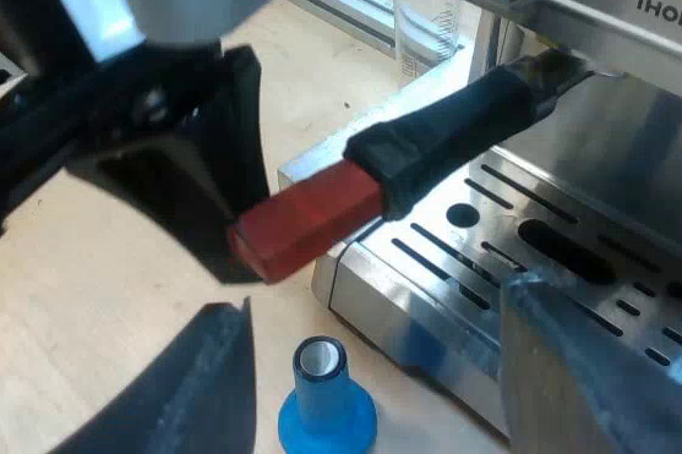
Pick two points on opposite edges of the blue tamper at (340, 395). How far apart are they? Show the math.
Real size ≈ 4.3 cm
Edges: (287, 395), (370, 395)
Apparent size = 370 - 287 = 83 px
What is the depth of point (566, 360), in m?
0.09
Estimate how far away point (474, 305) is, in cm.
37.3
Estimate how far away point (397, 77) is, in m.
0.60
